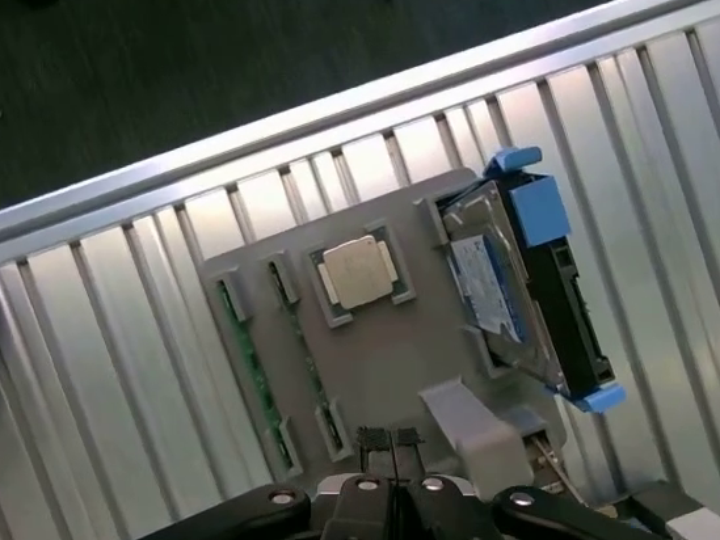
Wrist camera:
Operator: How far is the square silver processor located at (358,273) from me, looking through this camera (centimetres)? A rough figure will do. Answer in JSON.
Robot: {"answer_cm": 35}
Operator: Measure point (659,269) to the square silver processor located at (358,273), straight line. Measure in centimetres. A rough figure will do. Answer in JSON.
Robot: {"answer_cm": 23}
Operator: distance from point (651,28) to point (116,409) (centimetres)? A rough figure will do. Answer in JSON.
Robot: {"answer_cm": 48}
Operator: Tell me the distance between the camera and point (109,194). Measure in centimetres. A rough figure will do. Answer in JSON.
Robot: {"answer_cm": 37}
Operator: What's the camera's distance to point (116,409) (centimetres)? A rough figure will do. Answer in JSON.
Robot: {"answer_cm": 37}
Operator: What's the 3D distance point (163,500) to point (571,392) (centimetres)? A rough figure will do. Answer in JSON.
Robot: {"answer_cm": 30}
